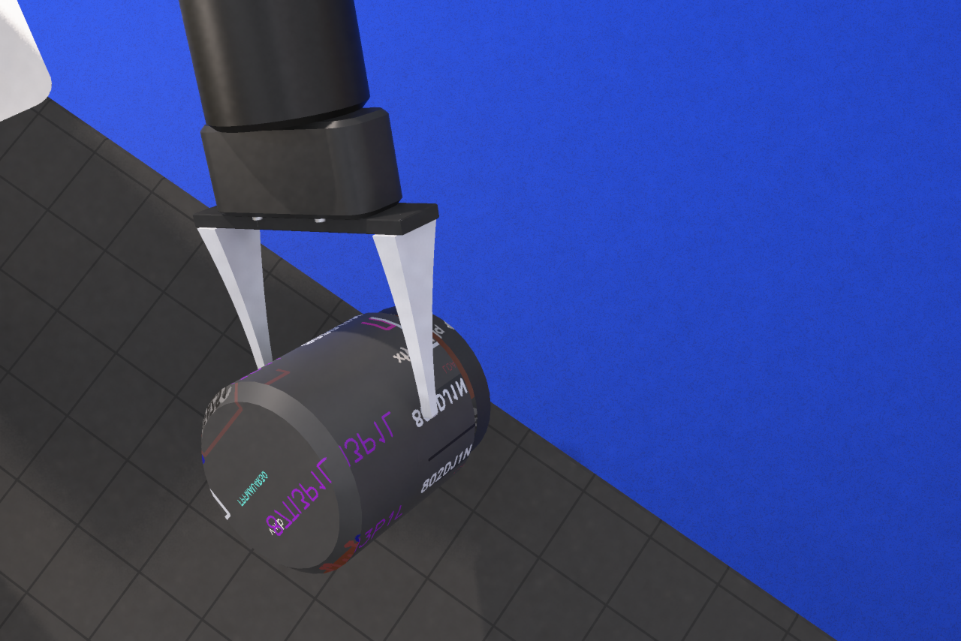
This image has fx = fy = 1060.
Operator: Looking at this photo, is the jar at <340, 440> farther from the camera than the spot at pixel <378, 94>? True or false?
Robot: false
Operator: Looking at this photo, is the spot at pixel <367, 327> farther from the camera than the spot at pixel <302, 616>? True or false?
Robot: false
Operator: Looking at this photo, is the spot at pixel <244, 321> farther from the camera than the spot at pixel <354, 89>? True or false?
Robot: true
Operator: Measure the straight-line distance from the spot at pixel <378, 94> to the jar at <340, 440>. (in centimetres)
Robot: approximately 108.5 cm
